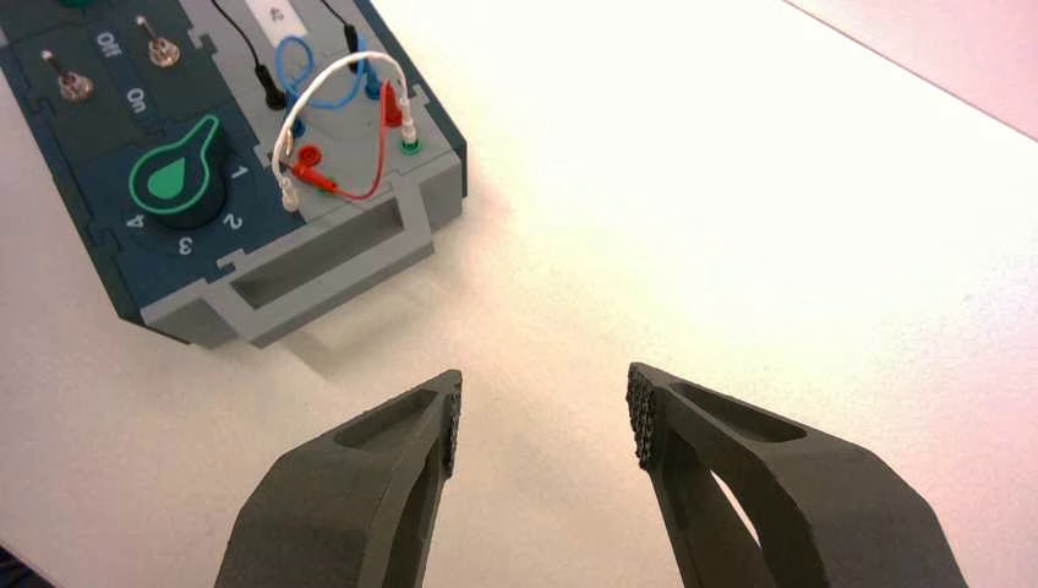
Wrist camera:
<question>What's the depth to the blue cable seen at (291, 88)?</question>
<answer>326mm</answer>
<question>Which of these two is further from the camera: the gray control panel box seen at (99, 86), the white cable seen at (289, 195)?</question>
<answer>the gray control panel box</answer>
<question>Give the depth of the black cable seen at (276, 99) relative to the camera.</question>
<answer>321mm</answer>
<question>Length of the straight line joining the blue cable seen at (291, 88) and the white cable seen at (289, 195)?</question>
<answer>93mm</answer>
